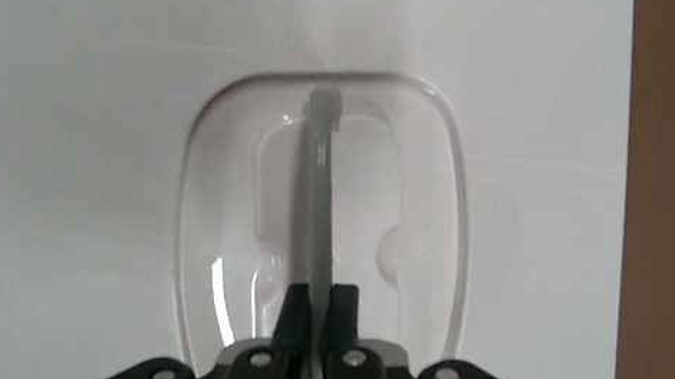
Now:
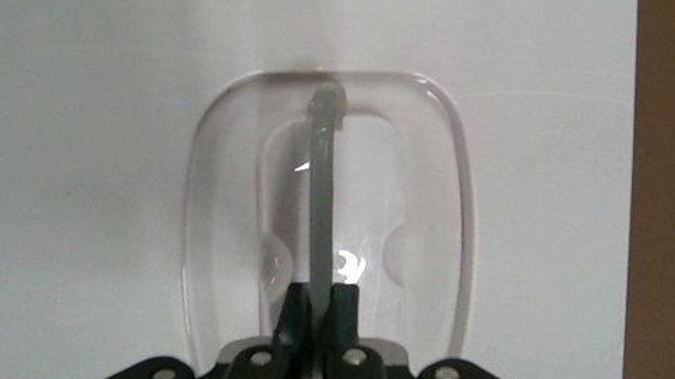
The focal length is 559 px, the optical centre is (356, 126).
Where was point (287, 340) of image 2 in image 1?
on the gripper
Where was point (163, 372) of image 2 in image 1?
on the gripper
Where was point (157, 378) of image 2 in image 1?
on the gripper
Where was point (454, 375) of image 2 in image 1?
on the gripper
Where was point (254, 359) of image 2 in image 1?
on the gripper
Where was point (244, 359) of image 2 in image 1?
on the gripper
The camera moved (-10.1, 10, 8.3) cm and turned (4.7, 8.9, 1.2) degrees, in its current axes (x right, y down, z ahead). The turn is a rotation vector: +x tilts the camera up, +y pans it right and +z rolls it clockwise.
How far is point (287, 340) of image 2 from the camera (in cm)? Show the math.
Same point in image 1: it moves with the camera, so can't triangulate
Estimated depth ≈ 13.0 cm
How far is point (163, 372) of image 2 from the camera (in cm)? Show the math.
Same point in image 1: it moves with the camera, so can't triangulate
Estimated depth ≈ 11.1 cm
